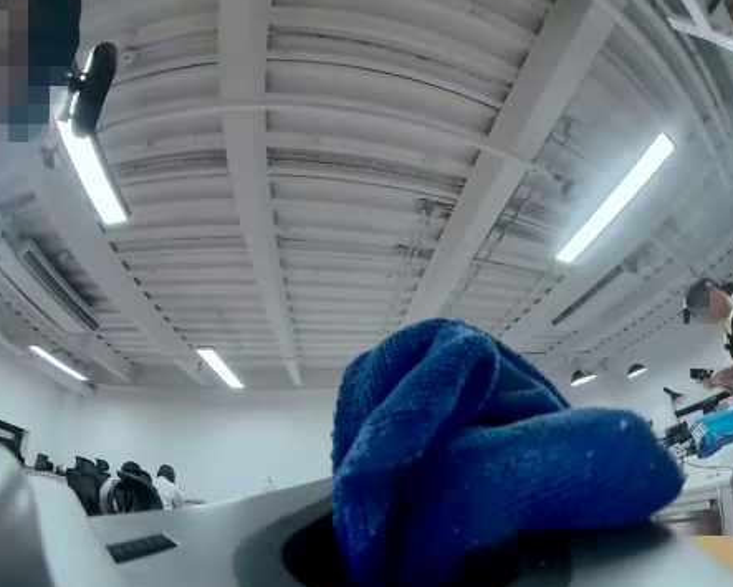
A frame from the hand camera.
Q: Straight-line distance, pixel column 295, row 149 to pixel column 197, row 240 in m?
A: They're about 1.23 m apart.
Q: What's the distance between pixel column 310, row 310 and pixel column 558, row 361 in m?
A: Estimated: 4.25 m.
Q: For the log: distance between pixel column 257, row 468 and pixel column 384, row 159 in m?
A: I'd say 4.02 m.
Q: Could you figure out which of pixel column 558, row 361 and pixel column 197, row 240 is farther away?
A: Pixel column 558, row 361 is the farther one.
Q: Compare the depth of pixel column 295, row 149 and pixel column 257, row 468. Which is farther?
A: Pixel column 257, row 468, by depth.
